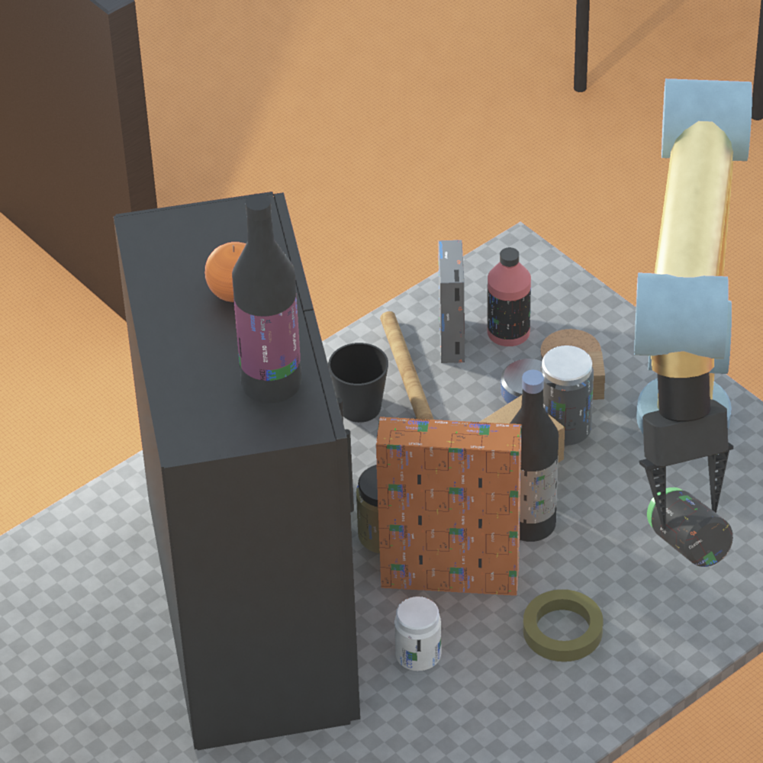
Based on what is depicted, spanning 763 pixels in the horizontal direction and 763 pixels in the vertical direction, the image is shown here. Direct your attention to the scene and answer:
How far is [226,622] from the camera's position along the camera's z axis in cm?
360.7

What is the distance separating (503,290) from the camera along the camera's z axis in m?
4.239

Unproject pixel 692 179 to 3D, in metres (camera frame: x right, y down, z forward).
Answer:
(0.412, -0.267, 3.676)

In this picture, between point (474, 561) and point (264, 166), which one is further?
point (264, 166)

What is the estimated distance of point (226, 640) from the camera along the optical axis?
11.919 feet

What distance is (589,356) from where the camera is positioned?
4098 mm

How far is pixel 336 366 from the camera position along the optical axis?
13.771 feet

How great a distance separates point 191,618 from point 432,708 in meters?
0.420

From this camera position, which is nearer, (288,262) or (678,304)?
(288,262)

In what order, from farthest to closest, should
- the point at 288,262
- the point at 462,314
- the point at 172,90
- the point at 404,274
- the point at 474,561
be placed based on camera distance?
1. the point at 172,90
2. the point at 404,274
3. the point at 462,314
4. the point at 474,561
5. the point at 288,262

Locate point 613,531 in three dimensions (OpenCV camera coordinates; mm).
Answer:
(337, 218, 4045)

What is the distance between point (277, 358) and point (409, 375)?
86.0cm

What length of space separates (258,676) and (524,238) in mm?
1086

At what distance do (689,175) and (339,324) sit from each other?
5.942 feet

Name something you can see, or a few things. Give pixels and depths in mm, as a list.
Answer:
- bottle [536, 461]: 3915 mm
- jar [692, 528]: 3658 mm

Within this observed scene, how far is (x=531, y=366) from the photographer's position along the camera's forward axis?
4.238 m

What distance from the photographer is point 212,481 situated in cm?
341.5

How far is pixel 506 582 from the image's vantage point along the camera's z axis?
3.945 metres
